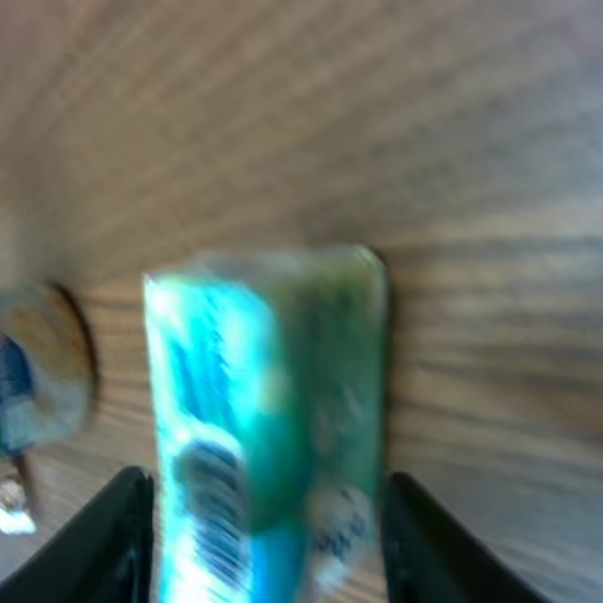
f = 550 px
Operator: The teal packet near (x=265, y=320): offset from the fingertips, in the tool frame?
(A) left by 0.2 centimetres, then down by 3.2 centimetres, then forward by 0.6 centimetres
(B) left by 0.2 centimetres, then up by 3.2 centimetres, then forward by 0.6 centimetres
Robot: B
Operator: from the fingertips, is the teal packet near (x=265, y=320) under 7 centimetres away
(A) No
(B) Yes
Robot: B
